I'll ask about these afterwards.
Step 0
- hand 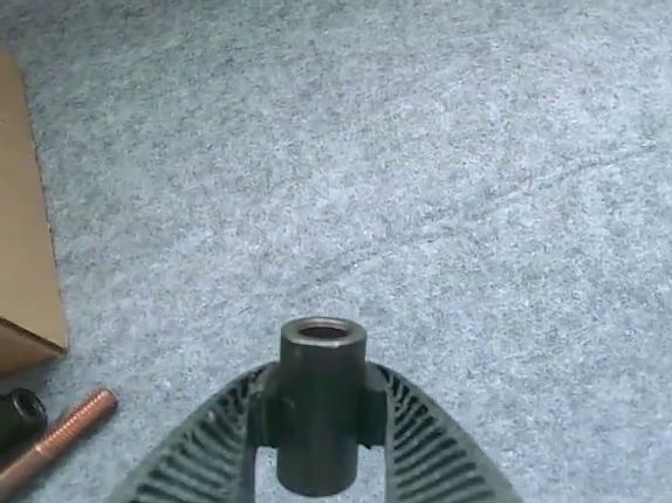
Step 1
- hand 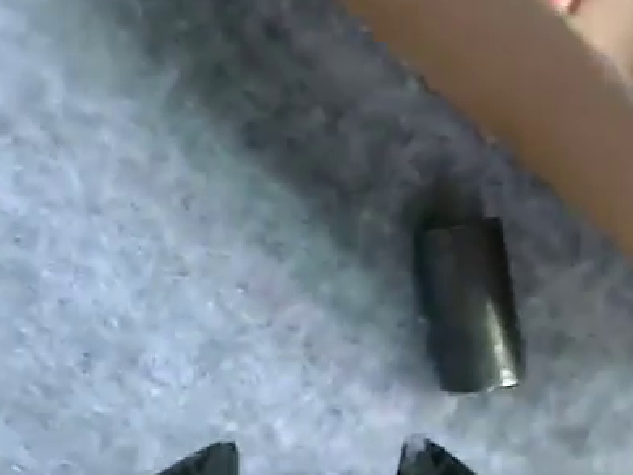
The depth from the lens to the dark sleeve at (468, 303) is 15.2 cm.
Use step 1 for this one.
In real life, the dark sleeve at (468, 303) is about 3.5 cm long.
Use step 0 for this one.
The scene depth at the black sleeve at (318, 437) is 11.3 cm.
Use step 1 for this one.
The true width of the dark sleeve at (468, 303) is 1.9 cm.
